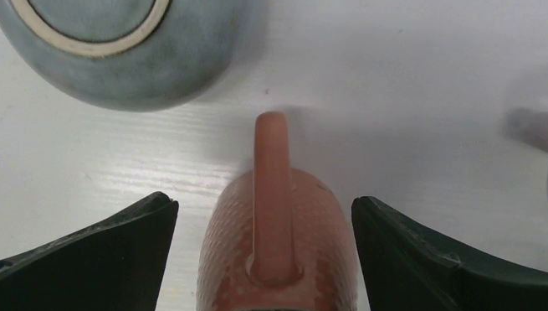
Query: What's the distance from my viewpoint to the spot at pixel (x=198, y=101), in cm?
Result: 20.2 centimeters
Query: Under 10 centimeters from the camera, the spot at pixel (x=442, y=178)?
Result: no
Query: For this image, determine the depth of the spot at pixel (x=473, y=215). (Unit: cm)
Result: 21.8 centimeters
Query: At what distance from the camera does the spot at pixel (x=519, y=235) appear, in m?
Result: 0.221 meters
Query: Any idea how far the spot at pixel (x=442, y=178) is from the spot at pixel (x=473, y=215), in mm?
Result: 33 millimeters
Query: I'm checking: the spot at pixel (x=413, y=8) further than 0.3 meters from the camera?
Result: no
